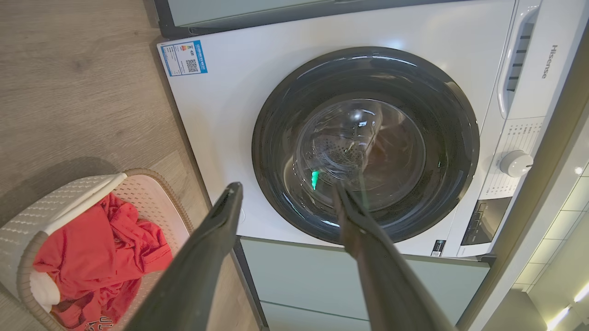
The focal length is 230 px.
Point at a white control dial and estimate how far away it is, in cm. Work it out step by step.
Pixel: (516, 162)
Endpoints: (509, 176), (522, 151)
Size in the image = sqrt((522 - 509)**2 + (176 - 151)**2) = 28 px
Physical size ~ 5.4 cm
Depth = focal length * physical size / size in the image = 230 * 5.4 / 28 = 44.4 cm
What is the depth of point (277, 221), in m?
0.69
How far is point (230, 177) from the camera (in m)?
0.65
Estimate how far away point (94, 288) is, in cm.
35.8
